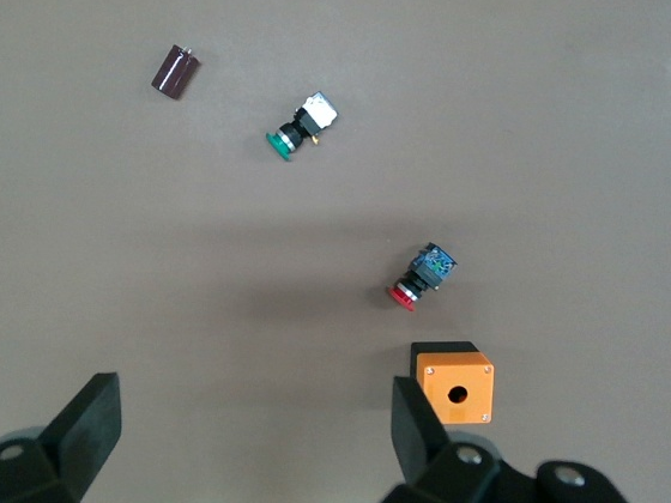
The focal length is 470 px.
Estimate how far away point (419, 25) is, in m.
0.512
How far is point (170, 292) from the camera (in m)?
0.567
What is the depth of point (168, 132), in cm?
53.5
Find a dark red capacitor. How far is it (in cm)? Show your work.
Location: (180, 65)
Endpoints: (164, 92), (188, 50)
Size in pixels = sqrt((188 - 164)**2 + (92 - 50)**2) = 48 px
Actual size ~ 5.3 cm
Distance = focal length * actual size / size in pixels = 470 * 5.3 / 48 = 51.9 cm
